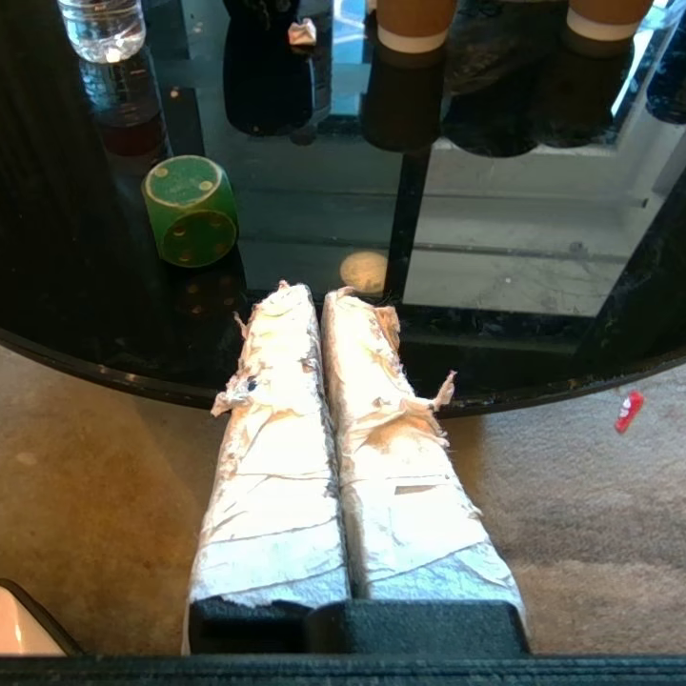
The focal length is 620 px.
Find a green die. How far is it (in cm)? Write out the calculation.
Pixel: (188, 191)
Opposite edges: (178, 156), (205, 264)
Size in the image = sqrt((205 - 178)^2 + (264 - 156)^2) = 111 px
Physical size: about 6.8 cm
Distance = focal length * physical size / size in the image = 620 * 6.8 / 111 = 38.0 cm
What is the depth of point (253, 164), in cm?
45.4
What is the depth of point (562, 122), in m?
0.463
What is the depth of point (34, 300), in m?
0.383
